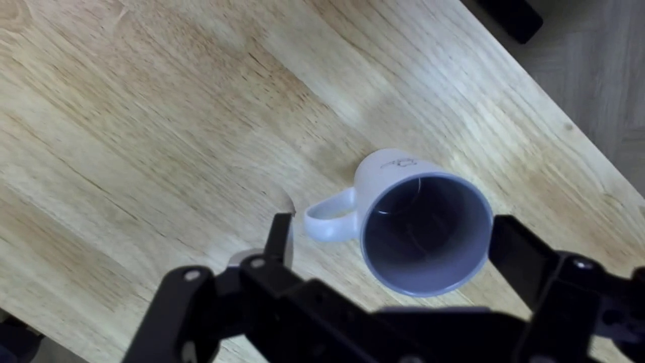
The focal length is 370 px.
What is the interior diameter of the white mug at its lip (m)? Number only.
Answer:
0.08
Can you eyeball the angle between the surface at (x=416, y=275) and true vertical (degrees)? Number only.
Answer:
4
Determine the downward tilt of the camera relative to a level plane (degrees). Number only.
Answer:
75
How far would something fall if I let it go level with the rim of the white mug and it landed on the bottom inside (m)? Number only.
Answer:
0.12
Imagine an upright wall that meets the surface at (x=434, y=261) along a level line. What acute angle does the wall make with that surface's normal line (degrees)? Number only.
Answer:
89
